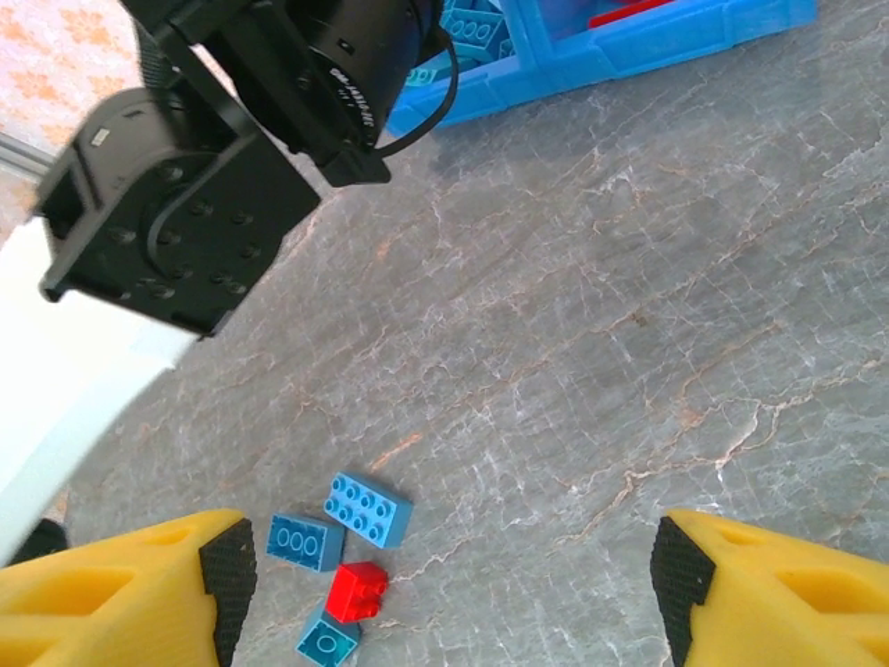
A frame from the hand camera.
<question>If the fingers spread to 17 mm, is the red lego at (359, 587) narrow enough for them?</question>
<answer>nope</answer>
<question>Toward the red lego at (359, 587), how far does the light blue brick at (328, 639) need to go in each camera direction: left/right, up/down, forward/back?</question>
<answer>right: 25 mm, up: 48 mm, back: 21 mm</answer>
